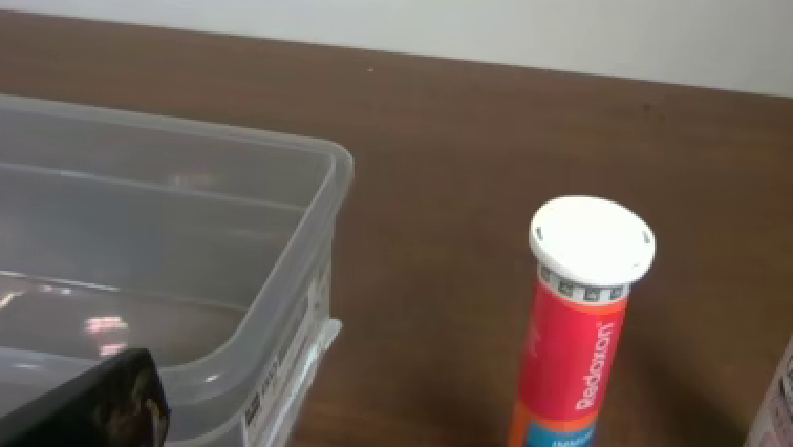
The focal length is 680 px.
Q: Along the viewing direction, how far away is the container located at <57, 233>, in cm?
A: 32.0 centimetres
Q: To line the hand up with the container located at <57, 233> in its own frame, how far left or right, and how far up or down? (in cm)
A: Left 20.7 centimetres / down 10.4 centimetres
